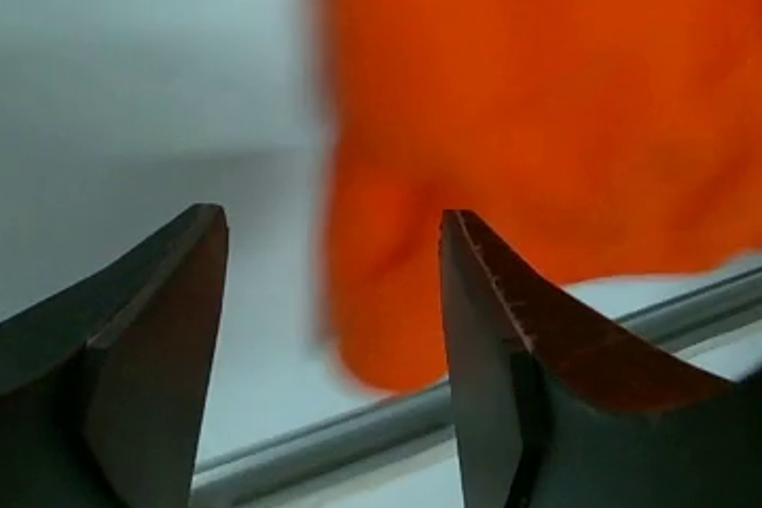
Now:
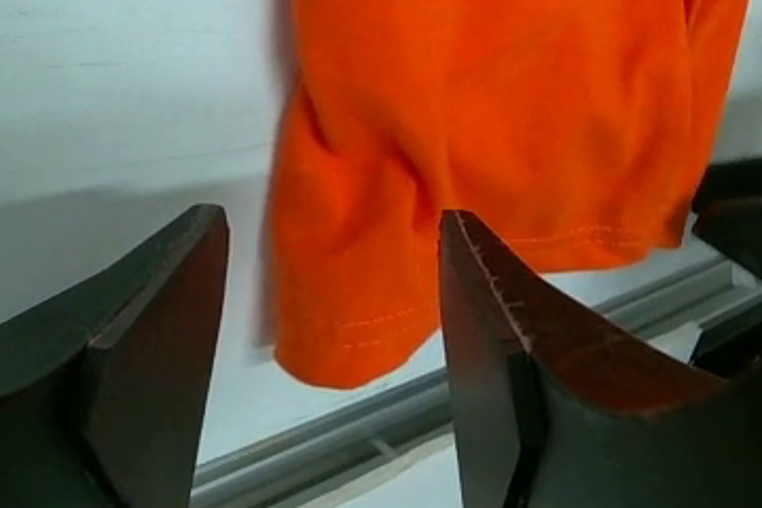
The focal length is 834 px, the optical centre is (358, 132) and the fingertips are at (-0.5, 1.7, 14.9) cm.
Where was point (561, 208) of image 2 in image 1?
[630, 216]
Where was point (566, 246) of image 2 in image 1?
[635, 252]
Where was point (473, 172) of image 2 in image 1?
[525, 180]
